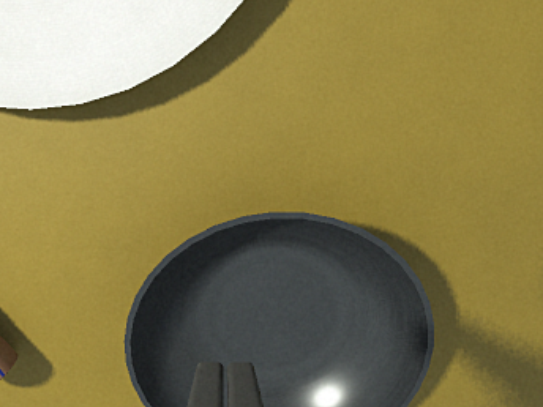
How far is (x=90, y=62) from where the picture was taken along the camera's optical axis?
0.660ft

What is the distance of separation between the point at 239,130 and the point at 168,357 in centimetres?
12.9

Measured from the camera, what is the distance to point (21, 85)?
20.0 cm

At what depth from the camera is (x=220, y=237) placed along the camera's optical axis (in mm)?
228

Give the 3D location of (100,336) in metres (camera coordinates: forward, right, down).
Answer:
(0.266, -0.101, 0.079)

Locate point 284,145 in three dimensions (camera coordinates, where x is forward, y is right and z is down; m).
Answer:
(0.238, 0.006, -0.028)

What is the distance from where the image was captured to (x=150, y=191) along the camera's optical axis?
23.9 cm

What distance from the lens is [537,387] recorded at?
0.304 metres

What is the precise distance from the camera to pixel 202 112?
8.99 inches

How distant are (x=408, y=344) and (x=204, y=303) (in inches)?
4.33

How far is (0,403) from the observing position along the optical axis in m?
0.277

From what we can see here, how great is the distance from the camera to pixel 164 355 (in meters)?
0.251
